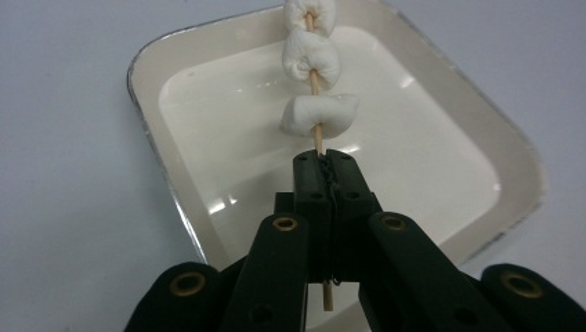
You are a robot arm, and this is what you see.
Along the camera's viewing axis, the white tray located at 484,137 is 150 mm out.
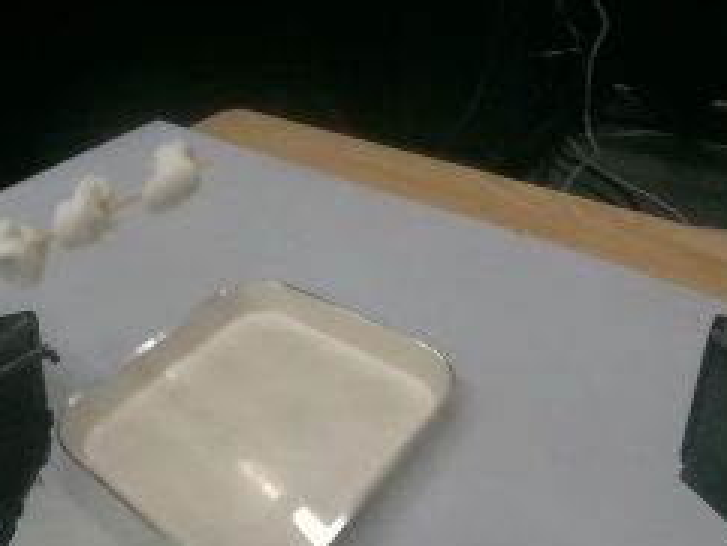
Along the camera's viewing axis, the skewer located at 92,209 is 221 mm out.
